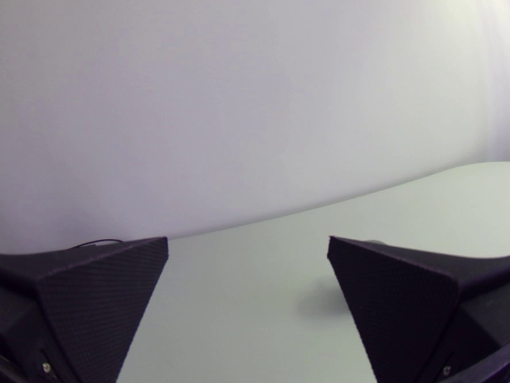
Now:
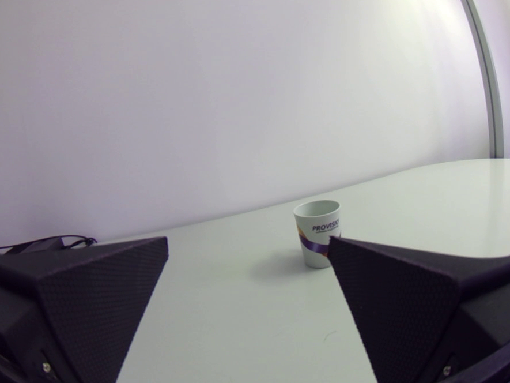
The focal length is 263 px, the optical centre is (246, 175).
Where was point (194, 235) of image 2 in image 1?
[232, 247]
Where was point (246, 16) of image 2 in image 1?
[285, 0]
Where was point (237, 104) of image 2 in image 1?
[277, 104]
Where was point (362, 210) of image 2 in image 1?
[406, 232]
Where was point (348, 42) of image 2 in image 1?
[399, 31]
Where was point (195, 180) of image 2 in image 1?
[231, 186]
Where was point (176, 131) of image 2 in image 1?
[210, 135]
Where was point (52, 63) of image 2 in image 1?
[63, 63]
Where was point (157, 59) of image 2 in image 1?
[182, 53]
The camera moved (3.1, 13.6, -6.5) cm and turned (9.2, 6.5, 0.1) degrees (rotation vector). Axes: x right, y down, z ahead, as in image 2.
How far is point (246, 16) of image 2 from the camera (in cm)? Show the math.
In image 1: (285, 0)
Lens distortion: too large to triangulate
Estimated depth ≈ 72.5 cm
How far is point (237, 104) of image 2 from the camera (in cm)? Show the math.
In image 1: (277, 104)
Lens distortion: small
Without the rotation = (277, 104) rotated by (-9.2, -6.5, -0.1) degrees = (246, 148)
Parallax in y = 148 - 104 = 44 px
Pixels from centre = 148 - 175 = -27 px
Depth = (focal length × move down - pixels from centre × move ahead) / parallax = (263 × 13.6 - (-27) × (-6.5)) / 44 = (3576.8 - 175.5) / 44 = 3401.3 / 44 = 77.3 cm
